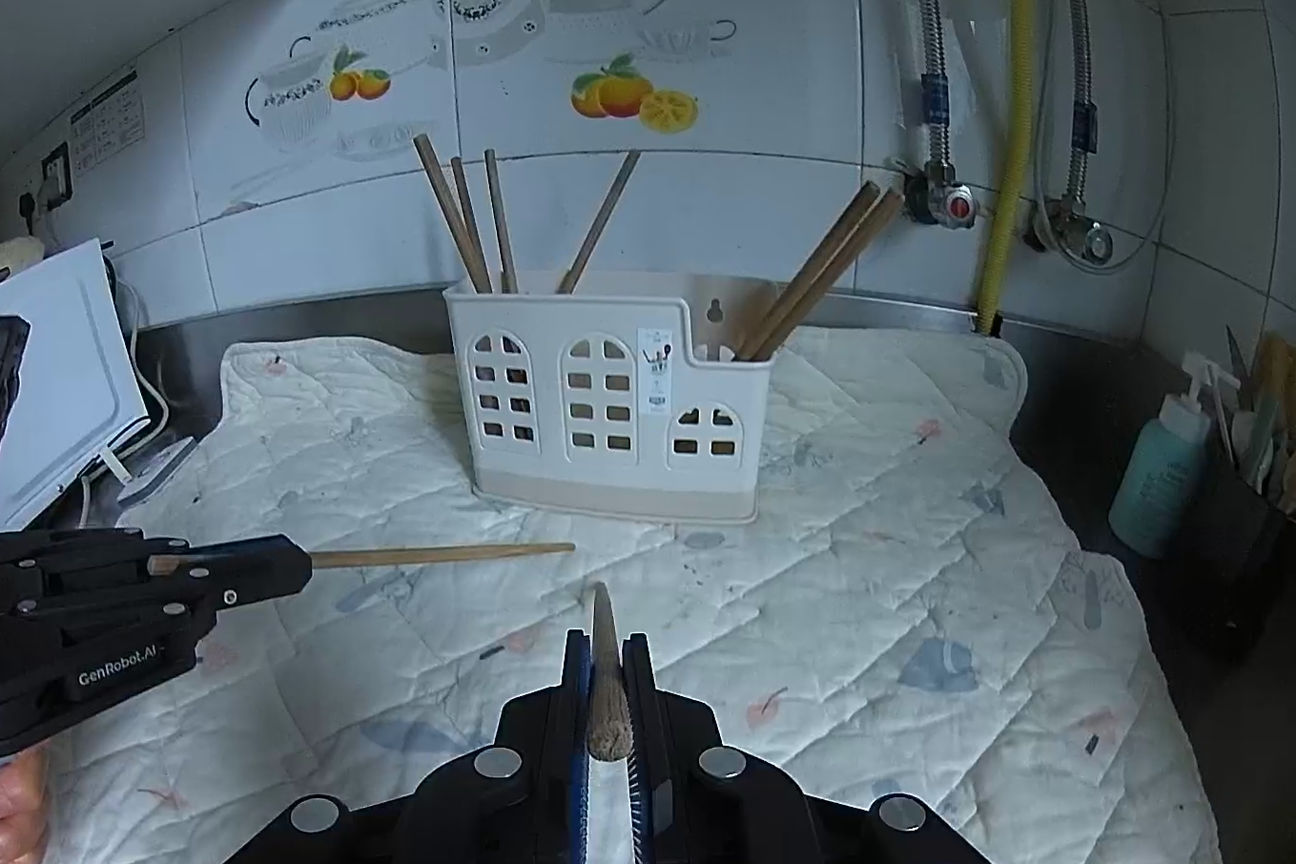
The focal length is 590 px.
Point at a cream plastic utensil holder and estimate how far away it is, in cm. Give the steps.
Location: (576, 416)
Endpoints: (460, 384), (764, 402)
Size in pixels = √((764 − 460)² + (402 − 384)²) = 305 px
Actual size ≈ 18.7 cm
Distance from the camera = focal length × actual size ÷ size in pixels = 590 × 18.7 ÷ 305 = 36.2 cm
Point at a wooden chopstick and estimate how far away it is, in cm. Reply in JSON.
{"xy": [867, 195], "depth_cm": 22.2}
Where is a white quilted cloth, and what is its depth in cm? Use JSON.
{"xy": [910, 622], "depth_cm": 28.1}
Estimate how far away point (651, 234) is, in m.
0.447
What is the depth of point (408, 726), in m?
0.247
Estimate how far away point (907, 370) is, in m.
0.430
